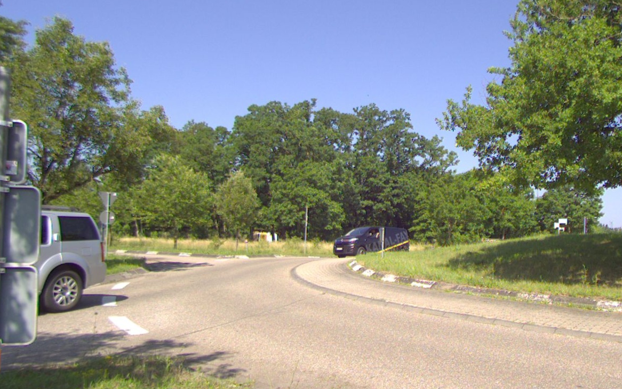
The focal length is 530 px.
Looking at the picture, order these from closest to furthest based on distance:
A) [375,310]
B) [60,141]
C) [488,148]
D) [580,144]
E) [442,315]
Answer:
[442,315]
[375,310]
[580,144]
[488,148]
[60,141]

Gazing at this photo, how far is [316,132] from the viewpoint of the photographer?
234 feet

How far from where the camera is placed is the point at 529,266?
13184mm

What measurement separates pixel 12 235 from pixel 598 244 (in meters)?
14.7

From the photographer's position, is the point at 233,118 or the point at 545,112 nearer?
the point at 545,112

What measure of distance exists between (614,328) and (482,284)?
12.7 ft

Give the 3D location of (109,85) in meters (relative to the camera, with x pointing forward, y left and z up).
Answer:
(17.20, 6.18, 3.20)

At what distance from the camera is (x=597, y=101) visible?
8844mm

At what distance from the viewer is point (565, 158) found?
9841 millimetres

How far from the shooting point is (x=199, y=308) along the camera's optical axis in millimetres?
9597

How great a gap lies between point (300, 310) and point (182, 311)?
2.01 meters

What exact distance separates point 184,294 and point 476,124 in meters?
7.63

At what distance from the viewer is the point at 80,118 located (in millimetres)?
16293

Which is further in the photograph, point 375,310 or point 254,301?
point 254,301

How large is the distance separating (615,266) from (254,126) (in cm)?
6040

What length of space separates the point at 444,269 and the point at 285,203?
4671 cm

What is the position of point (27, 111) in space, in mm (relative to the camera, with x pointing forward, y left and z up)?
(15274, 7626, 2135)

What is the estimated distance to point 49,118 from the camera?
15375mm

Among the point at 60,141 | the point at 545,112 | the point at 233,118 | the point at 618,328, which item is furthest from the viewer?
the point at 233,118

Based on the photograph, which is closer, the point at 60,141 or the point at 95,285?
the point at 95,285

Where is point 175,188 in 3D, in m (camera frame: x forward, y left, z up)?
(41.26, 10.12, 0.42)

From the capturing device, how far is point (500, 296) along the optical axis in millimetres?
9809

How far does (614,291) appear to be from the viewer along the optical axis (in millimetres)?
9019
